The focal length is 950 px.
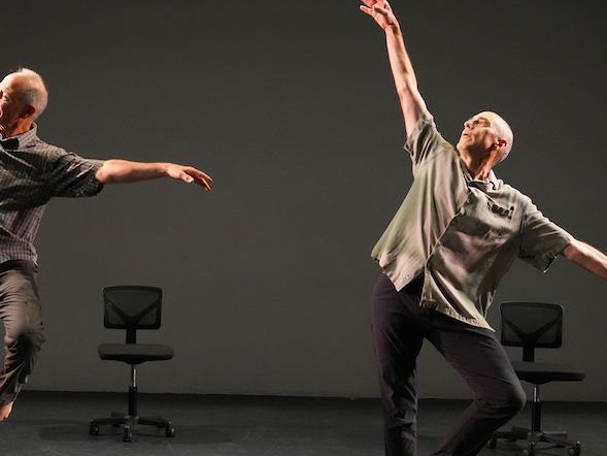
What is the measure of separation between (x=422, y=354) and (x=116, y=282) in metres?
2.25

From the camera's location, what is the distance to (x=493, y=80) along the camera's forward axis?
691cm

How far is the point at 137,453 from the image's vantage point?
4.78m

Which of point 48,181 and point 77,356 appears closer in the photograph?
point 48,181

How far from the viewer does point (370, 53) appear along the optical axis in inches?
270

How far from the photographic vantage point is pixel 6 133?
3595 mm

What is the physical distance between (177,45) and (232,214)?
4.13 feet

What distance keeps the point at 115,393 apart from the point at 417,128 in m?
3.90

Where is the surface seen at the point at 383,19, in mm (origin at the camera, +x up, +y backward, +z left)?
(785, -3615, -301)

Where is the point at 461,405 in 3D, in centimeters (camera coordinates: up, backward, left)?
(-124, -667, -110)

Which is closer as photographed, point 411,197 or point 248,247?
point 411,197

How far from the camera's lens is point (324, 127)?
6.85m

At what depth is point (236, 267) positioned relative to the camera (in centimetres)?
680

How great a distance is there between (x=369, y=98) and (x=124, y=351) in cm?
275

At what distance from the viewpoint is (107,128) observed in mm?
6717

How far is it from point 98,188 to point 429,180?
122 cm

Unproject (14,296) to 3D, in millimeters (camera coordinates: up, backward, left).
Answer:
(-251, -3427, 1057)

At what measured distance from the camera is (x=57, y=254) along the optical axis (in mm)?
6700

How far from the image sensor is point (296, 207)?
683 centimetres

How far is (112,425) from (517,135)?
355 centimetres
